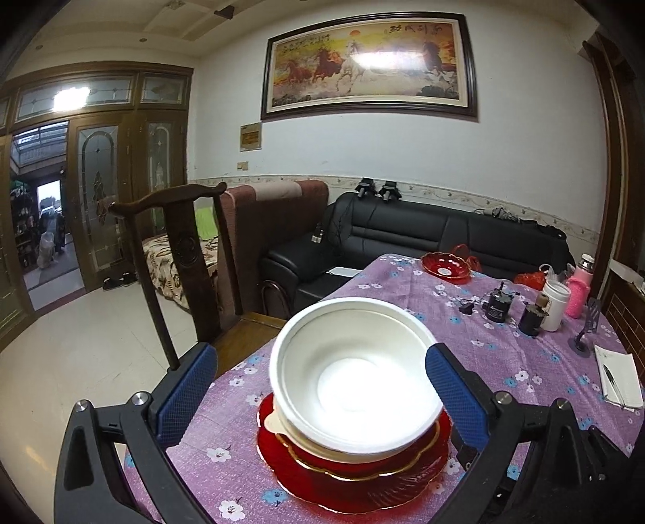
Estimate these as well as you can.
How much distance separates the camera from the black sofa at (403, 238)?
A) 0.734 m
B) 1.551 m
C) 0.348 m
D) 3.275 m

B

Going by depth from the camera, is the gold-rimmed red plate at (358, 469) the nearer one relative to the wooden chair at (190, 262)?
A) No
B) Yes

B

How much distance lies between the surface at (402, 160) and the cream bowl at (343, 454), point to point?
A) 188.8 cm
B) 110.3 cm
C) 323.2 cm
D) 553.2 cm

A

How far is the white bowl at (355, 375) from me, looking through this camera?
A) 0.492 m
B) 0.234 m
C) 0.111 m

B

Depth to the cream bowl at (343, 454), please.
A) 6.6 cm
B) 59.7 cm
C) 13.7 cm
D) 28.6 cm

C

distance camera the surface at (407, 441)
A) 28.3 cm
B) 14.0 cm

B

